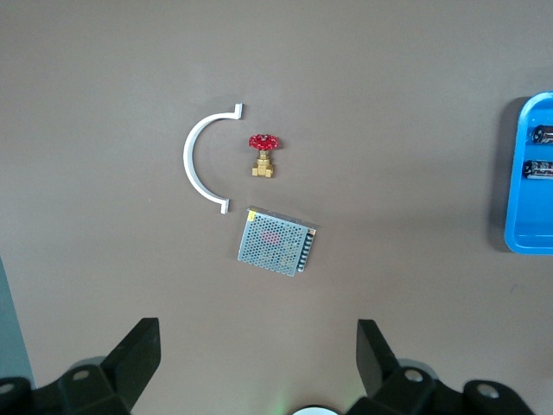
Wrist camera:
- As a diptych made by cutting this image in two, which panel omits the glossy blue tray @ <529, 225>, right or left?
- Left
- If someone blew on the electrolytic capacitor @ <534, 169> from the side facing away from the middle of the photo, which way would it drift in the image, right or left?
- Left
